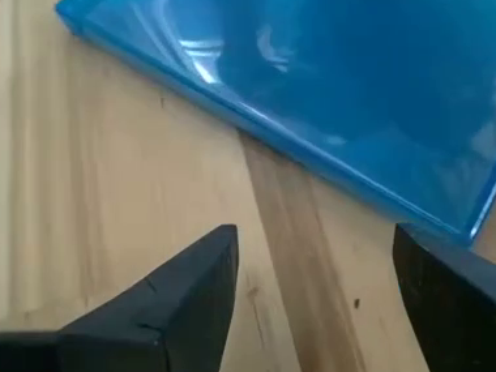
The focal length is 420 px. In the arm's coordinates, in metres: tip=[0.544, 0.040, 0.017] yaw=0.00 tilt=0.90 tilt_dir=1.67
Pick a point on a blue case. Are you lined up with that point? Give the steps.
Blue case: pixel (351, 75)
Spot straight below the gripper: (323, 257)
Gap right in the picture ≈ 0.013 m
Gap up in the picture ≈ 0.065 m
Picture right, in the arm's axes = (cos(yaw), sin(yaw)) = (cos(0.00), sin(0.00)) = (1.000, 0.000)
Picture up, in the arm's axes = (-sin(yaw), cos(yaw)) = (0.000, 1.000)
Move = gap right × picture right + gap up × picture up = 0.013 × (1.000, 0.000) + 0.065 × (0.000, 1.000) = (0.013, 0.065) m
Target = tip + move = (0.544, 0.040) + (0.013, 0.065) = (0.557, 0.105) m
Distance to move = √(0.013² + 0.065²) = 0.066 m
Lined up (within 0.02 m)? 0.066 ≥ 0.02, so no
